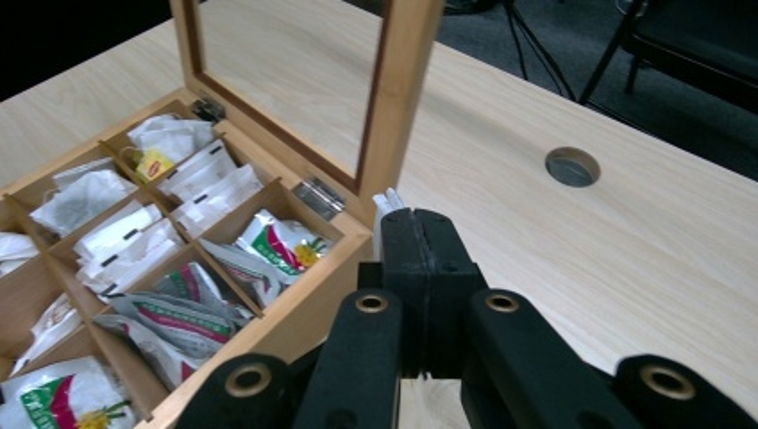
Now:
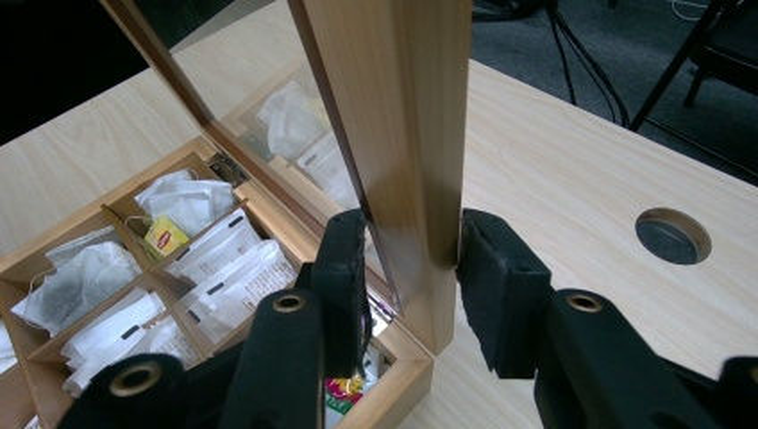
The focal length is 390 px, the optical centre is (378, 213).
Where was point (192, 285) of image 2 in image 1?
[179, 202]
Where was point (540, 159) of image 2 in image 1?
[473, 113]
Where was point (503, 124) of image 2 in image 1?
[443, 86]
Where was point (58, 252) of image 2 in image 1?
[64, 176]
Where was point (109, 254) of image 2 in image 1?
[108, 179]
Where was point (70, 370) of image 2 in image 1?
[81, 265]
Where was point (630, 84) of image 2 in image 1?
[578, 73]
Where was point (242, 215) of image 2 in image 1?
[220, 145]
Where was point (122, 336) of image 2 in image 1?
[123, 238]
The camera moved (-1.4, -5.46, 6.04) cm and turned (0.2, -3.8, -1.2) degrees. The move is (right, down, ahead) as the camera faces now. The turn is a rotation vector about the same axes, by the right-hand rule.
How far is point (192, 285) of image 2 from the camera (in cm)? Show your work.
Match in image 1: (179, 202)
Lens distortion: small
Without the rotation = (179, 202) rotated by (-0.2, 3.8, 1.2) degrees = (211, 200)
Shift in y = 200 − 285 = -85 px
Pixels from centre = 200 − 213 = -13 px
Depth = (focal length × move down − pixels from centre × move ahead) ÷ shift = (390 × (-5.46) − (-13) × 6.04) ÷ (-85) = (-2129.4 − (-78.52)) ÷ (-85) = -2050.88 ÷ (-85) = 24.1 cm
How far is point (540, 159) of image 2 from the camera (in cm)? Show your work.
Match in image 1: (473, 113)
Lens distortion: small
Without the rotation = (473, 113) rotated by (-0.2, 3.8, 1.2) degrees = (503, 115)
Shift in y = 115 − 159 = -44 px
Pixels from centre = 115 − 213 = -98 px
Depth = (focal length × move down − pixels from centre × move ahead) ÷ shift = (390 × (-5.46) − (-98) × 6.04) ÷ (-44) = (-2129.4 − (-591.92)) ÷ (-44) = -1537.48 ÷ (-44) = 34.9 cm
